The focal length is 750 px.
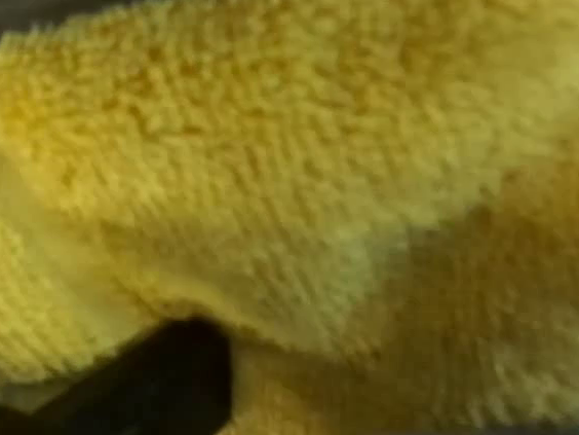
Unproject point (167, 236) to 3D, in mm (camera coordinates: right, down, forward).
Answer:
(-18, 3, 112)

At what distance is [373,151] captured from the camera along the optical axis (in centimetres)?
10.4

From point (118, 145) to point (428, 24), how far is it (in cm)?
4.6

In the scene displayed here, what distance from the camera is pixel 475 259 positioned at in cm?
11.5

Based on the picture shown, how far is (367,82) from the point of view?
0.104m

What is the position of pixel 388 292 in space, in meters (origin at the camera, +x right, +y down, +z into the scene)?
(0.015, 0.012, 0.120)

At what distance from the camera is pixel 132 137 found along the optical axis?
4.13 inches

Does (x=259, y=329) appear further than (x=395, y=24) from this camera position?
Yes

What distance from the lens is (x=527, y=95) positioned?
103 mm

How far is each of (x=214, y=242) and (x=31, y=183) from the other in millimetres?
28

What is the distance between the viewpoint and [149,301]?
0.121 metres

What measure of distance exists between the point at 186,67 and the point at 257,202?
0.070ft

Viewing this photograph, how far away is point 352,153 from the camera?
0.104 m

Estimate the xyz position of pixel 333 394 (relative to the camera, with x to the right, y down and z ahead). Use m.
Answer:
(0.007, 0.029, 0.127)

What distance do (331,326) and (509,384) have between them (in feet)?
0.092

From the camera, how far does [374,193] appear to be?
0.107 meters

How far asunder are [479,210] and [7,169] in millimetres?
70

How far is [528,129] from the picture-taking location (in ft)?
0.347

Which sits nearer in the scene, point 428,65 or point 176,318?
point 428,65

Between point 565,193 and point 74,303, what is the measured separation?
0.246 ft
